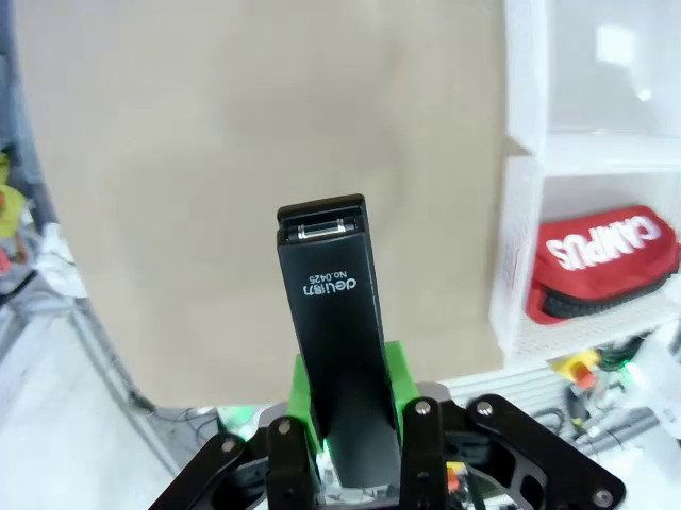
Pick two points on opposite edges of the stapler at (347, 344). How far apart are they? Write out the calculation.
True span: about 2.7 cm
Opposite edges: (300, 352), (384, 338)
Apparent span = sqrt((384 - 300)^2 + (352 - 338)^2) = 85 px
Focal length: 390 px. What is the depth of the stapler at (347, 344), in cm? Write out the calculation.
Depth = focal length * true span / apparent span = 390 * 2.7 / 85 = 12.4 cm
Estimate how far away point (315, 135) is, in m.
0.306
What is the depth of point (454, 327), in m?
0.430
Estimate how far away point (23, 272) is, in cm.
124.1
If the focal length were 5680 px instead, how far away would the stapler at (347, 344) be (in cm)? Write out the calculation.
Depth = focal length * true span / apparent span = 5680 * 2.7 / 85 = 180.4 cm
